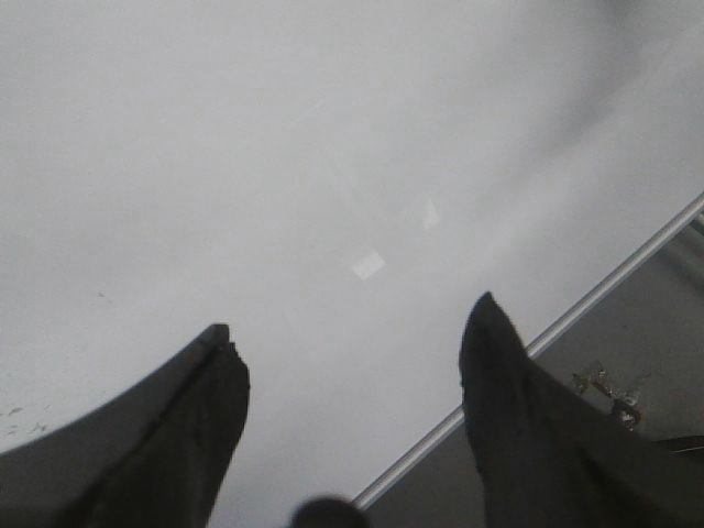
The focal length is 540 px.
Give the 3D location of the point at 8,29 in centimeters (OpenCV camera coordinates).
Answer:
(-14.7, -9.0, 23.1)

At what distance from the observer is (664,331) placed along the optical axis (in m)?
1.12

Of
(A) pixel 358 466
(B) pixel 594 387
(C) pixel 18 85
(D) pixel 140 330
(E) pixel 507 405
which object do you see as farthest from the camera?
(B) pixel 594 387

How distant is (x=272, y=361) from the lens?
13.87 inches

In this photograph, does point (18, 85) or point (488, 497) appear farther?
point (18, 85)

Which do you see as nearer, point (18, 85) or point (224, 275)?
point (18, 85)

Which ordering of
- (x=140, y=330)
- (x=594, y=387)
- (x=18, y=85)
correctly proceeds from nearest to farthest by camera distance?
(x=18, y=85) < (x=140, y=330) < (x=594, y=387)

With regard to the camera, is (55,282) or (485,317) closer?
(485,317)

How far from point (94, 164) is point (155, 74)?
0.175 ft

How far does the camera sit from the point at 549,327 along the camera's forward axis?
0.46m

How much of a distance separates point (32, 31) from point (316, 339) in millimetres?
231

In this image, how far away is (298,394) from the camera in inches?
14.59

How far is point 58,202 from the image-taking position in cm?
26.4

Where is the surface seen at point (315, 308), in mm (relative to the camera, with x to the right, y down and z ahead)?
(-25, 45, 352)

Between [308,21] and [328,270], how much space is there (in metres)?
0.15

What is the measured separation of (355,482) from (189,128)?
0.993ft

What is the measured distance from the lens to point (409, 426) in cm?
43.3

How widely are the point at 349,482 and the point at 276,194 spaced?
24.8 centimetres

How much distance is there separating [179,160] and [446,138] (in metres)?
0.17

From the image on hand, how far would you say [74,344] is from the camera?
29.1 centimetres

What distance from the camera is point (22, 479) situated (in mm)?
63

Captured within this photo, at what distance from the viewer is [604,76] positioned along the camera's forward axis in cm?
38.6

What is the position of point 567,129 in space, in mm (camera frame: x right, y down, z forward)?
(154, -79, 390)
